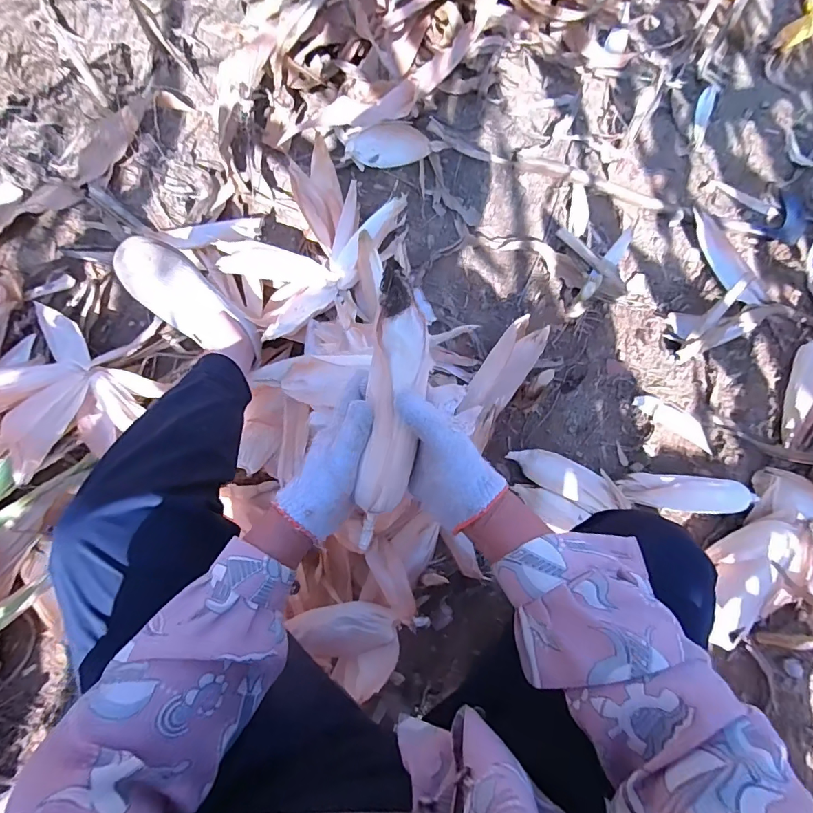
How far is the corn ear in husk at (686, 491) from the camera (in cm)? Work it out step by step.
Edge pixels: (617, 487), (756, 500)
Physical size ≈ 23.7 cm
Size in the image = √((756 − 617)² + (500 − 487)²) = 140 px
Focal length ≈ 450 px
Depth = focal length × physical size / size in the image = 450 × 23.7 / 140 = 76.2 cm
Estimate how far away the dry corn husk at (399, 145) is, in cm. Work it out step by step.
Edge pixels: (343, 159), (430, 140)
Physical size ≈ 18.3 cm
Size in the image = √((430 − 343)² + (159 − 140)²) = 89 px
Depth = focal length × physical size / size in the image = 450 × 18.3 / 89 = 92.5 cm
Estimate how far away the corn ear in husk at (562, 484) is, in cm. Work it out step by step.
Edge pixels: (514, 451), (627, 507)
Physical size ≈ 21.5 cm
Size in the image = √((627 − 514)² + (507 − 451)²) = 126 px
Depth = focal length × physical size / size in the image = 450 × 21.5 / 126 = 76.8 cm
